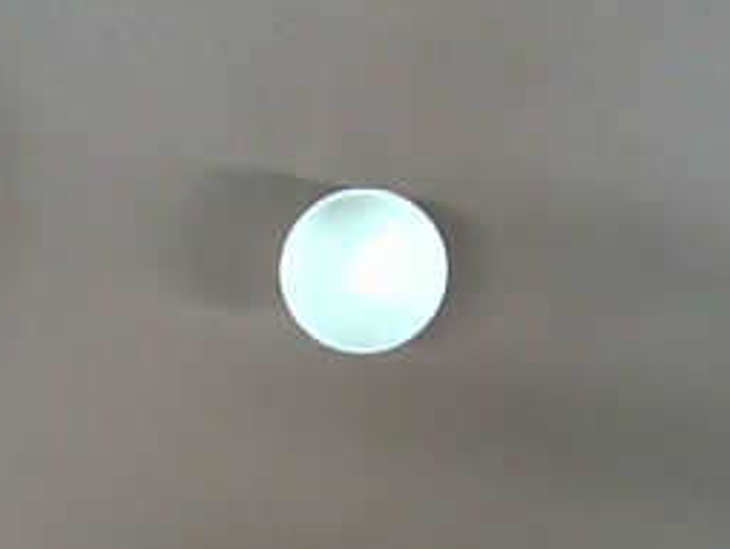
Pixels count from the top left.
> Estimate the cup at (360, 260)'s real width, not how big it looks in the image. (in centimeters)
8 centimeters
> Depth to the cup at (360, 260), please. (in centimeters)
51 centimeters
